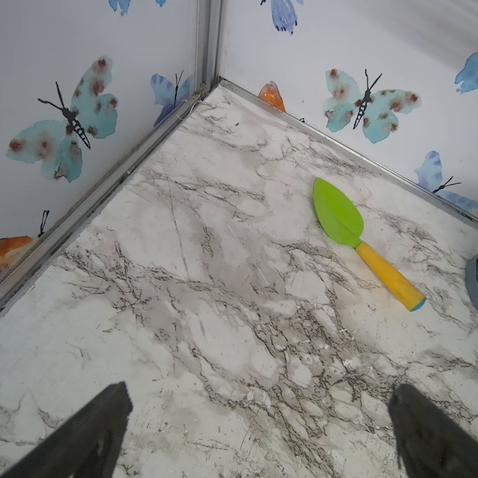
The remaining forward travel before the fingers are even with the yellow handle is 22.1 centimeters.
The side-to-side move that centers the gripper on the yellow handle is 18.4 centimeters right.
